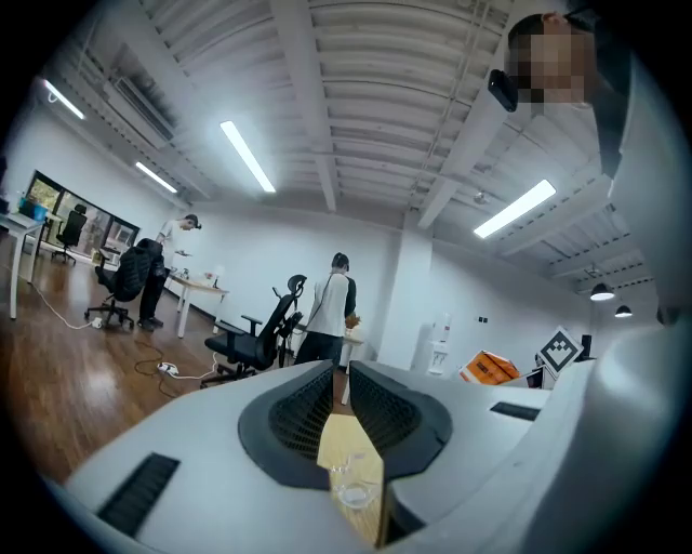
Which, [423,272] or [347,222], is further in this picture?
[347,222]

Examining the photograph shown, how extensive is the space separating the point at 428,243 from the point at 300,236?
7.364ft

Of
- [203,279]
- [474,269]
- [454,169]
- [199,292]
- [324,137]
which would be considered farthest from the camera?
[199,292]

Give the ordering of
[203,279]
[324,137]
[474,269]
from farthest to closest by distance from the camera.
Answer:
[474,269], [203,279], [324,137]

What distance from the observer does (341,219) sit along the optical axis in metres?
2.868

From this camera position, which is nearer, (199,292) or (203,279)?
(203,279)

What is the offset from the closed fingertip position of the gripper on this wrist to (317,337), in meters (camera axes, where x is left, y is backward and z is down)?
(0.244, -1.215, 0.470)

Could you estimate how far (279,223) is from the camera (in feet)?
9.728

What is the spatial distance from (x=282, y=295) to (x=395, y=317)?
1.889 meters

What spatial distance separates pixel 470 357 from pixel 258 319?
3.826 meters

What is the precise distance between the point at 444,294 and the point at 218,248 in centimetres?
451.7

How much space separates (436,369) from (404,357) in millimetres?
491

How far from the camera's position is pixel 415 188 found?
2131 mm

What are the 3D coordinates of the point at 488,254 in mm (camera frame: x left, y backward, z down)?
(-2745, -2552, -394)

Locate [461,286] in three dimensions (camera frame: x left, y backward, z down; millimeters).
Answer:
(-2022, -2511, 191)

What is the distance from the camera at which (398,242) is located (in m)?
2.724

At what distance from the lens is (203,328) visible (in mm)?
2194

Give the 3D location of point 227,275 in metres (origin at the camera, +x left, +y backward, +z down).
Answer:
(2.350, -2.866, 0.002)

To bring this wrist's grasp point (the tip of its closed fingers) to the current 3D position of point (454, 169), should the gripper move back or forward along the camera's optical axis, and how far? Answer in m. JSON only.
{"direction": "forward", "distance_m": 1.235}

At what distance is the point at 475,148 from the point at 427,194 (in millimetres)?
1153

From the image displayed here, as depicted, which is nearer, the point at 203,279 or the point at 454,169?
the point at 454,169

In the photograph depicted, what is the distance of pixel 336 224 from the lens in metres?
2.856

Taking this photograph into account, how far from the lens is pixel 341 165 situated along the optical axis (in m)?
2.101

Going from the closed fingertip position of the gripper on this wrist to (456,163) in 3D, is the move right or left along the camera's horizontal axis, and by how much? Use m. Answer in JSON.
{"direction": "right", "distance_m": 1.120}

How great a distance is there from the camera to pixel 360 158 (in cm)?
150.0

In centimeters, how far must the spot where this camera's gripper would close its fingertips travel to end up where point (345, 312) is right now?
138.8

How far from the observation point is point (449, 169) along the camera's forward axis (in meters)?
1.453
